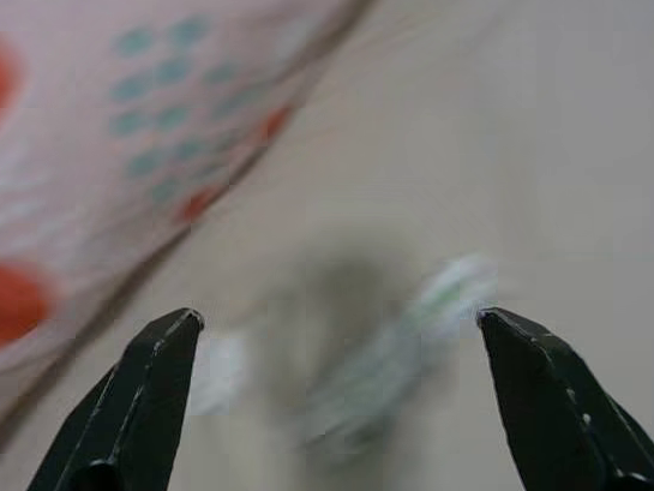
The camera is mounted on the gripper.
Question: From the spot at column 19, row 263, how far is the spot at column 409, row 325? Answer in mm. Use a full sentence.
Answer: The distance separating the spot at column 19, row 263 and the spot at column 409, row 325 is roughly 220 millimetres.

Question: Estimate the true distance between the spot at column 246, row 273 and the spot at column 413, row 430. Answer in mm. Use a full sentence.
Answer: The distance separating the spot at column 246, row 273 and the spot at column 413, row 430 is roughly 142 millimetres.

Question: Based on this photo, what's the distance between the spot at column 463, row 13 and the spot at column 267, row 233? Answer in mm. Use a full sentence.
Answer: The segment joining the spot at column 463, row 13 and the spot at column 267, row 233 has a length of 213 millimetres.

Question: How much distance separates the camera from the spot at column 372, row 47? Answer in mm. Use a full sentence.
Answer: The photo places the spot at column 372, row 47 at a depth of 358 millimetres.

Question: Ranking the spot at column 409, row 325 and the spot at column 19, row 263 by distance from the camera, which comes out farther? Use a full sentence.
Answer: When the spot at column 409, row 325 and the spot at column 19, row 263 are compared by camera distance, the farther is the spot at column 409, row 325.

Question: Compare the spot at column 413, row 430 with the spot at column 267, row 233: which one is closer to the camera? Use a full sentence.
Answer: Looking at the spot at column 413, row 430 and the spot at column 267, row 233, the camera sits closer to the spot at column 413, row 430.

